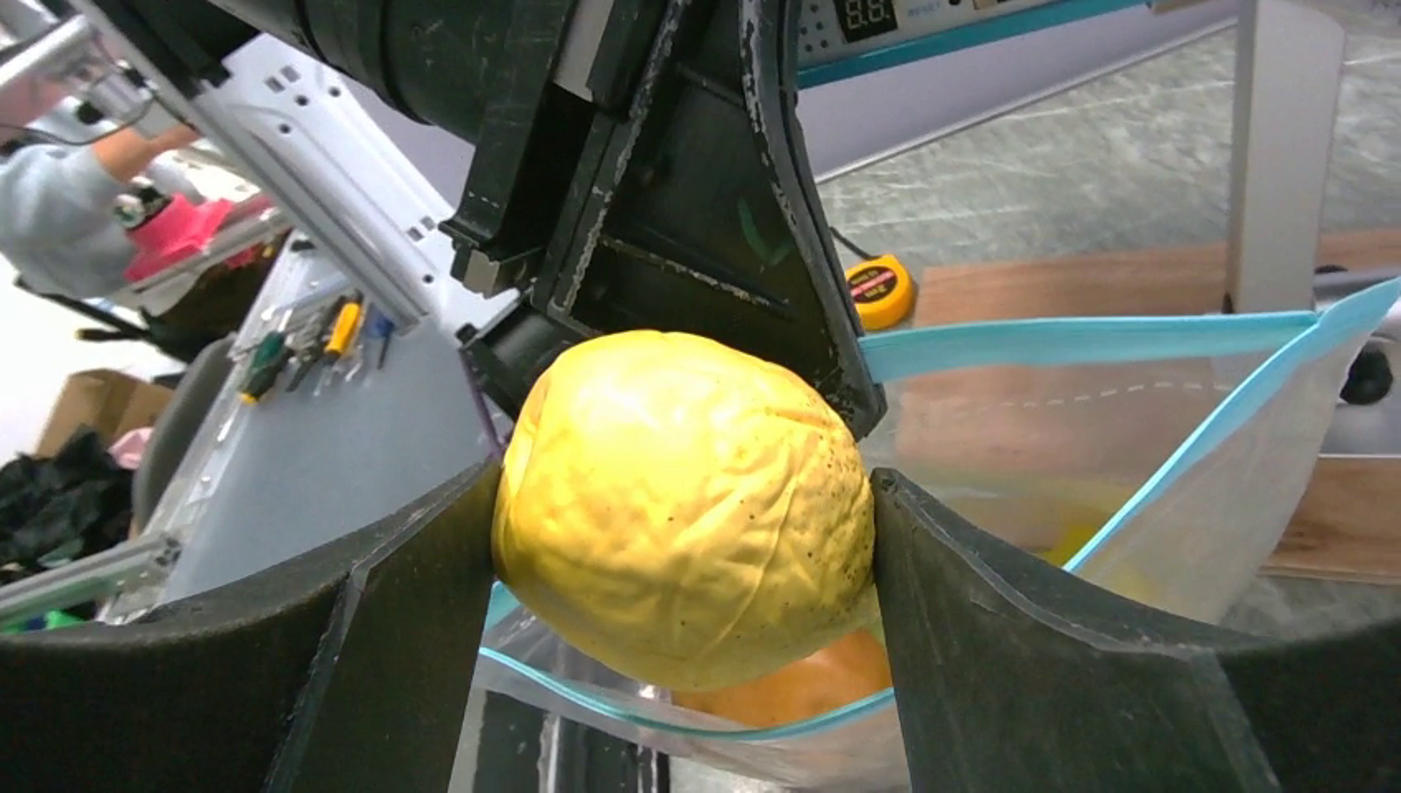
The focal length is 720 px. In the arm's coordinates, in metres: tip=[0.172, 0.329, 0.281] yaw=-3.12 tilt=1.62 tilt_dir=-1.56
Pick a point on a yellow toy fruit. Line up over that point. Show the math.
Yellow toy fruit: pixel (686, 504)
Going straight down, the gripper lands at: (685, 483)
Offset right in the image ≈ 0.011 m
Offset up in the image ≈ -0.022 m
Image right, in the arm's axes = (cos(yaw), sin(yaw)) = (cos(-3.12), sin(-3.12)) = (-1.000, -0.022)
Image up, in the arm's axes = (-sin(yaw), cos(yaw)) = (0.022, -1.000)
Move = offset right × image right + offset up × image up = 0.011 × (-1.000, -0.022) + (-0.022) × (0.022, -1.000) = (-0.011, 0.022) m
New position = tip + move = (0.172, 0.329) + (-0.011, 0.022) = (0.161, 0.351) m
Length of the move = √((-0.011)² + 0.022²) = 0.025 m
Lined up before the move (within 0.02 m)? 0.025 ≥ 0.02, so no
